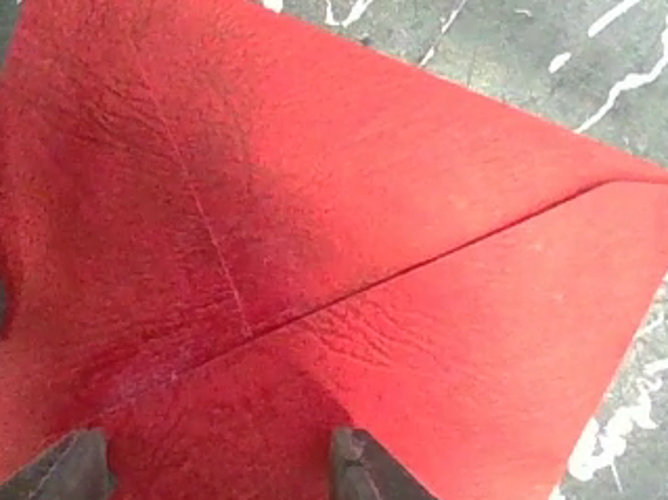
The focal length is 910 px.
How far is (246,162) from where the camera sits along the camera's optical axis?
0.474 feet

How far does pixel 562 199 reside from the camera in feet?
0.495

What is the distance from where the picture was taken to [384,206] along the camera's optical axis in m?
0.148

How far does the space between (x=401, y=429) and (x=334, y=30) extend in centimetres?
6.6

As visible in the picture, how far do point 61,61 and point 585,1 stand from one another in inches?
3.20

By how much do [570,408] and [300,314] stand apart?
4.9 cm

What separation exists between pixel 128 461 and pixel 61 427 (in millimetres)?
13

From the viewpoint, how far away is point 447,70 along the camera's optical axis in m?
0.147

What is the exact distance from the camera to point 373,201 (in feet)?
0.484

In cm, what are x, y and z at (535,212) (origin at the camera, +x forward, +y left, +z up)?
(15.1, -3.2, 0.6)

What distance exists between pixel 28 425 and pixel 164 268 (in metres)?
0.035

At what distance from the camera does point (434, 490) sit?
155mm

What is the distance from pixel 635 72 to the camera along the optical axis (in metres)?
0.150

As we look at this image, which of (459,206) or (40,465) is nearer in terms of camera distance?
(40,465)

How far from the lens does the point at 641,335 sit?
15.5 centimetres

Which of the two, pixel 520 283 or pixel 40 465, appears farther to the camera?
pixel 520 283

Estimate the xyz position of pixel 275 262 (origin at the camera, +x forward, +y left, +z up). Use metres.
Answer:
(0.147, 0.010, -0.002)

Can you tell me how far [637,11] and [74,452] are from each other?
10.9 centimetres

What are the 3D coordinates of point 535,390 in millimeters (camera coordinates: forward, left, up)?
(154, -33, -24)

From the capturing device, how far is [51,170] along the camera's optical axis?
142 mm
